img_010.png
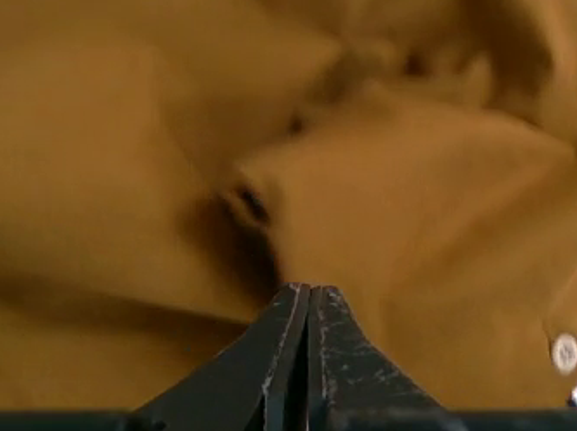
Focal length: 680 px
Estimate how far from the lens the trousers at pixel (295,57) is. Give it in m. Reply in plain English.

The trousers at pixel (295,57) sits about 0.241 m away.

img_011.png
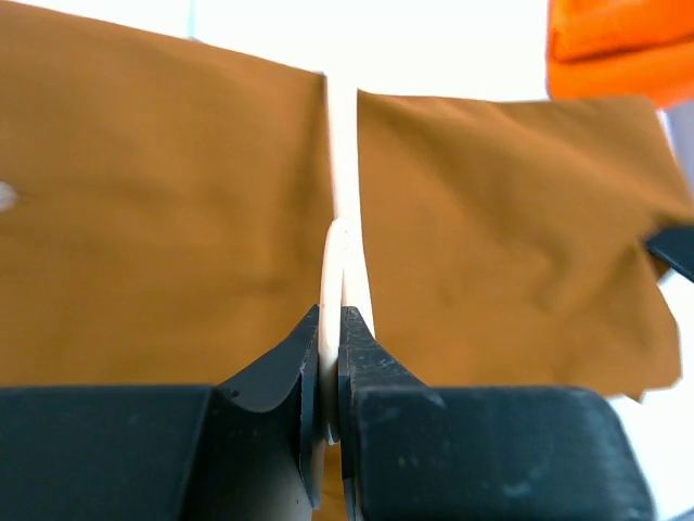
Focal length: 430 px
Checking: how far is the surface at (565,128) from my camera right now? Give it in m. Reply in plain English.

Maybe 0.276 m.

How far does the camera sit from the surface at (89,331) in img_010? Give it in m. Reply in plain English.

0.218 m.

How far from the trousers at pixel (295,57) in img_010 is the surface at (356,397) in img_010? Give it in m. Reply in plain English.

The distance is about 0.177 m.

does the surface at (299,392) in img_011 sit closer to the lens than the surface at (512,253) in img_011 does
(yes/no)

Yes

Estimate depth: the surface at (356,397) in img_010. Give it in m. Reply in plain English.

Maybe 0.083 m.

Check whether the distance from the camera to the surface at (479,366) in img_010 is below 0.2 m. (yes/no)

No

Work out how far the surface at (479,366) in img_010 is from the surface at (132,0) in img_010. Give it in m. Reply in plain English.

It's about 0.169 m.

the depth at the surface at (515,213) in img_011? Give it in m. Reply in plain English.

Maybe 0.264 m.

